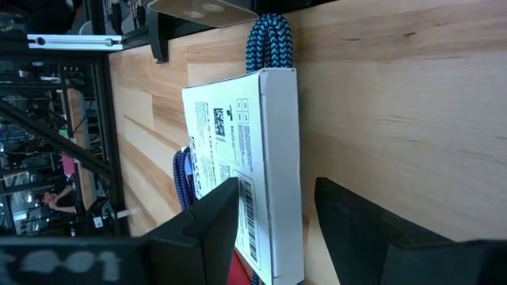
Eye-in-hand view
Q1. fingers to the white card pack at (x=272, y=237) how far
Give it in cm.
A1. 2.1 centimetres

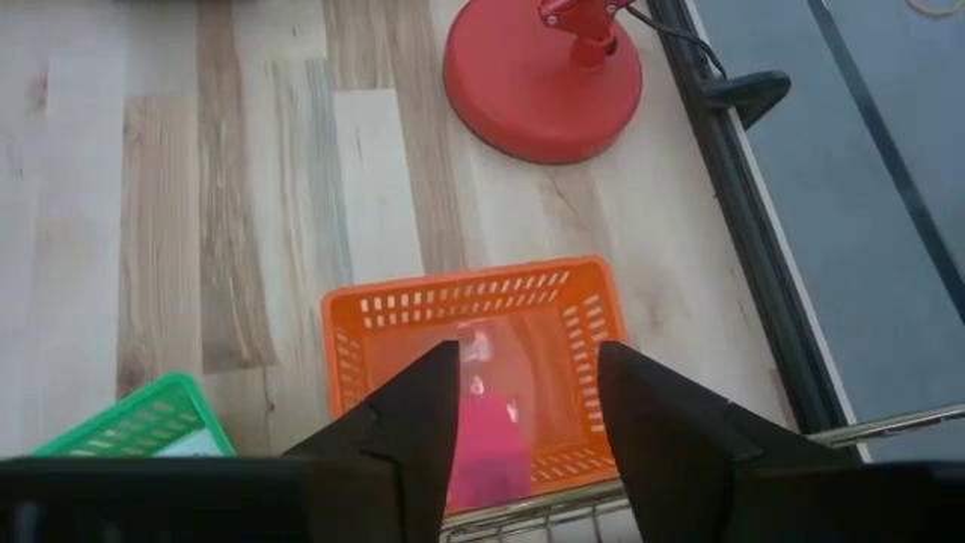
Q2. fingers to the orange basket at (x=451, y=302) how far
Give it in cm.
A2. 17.2 centimetres

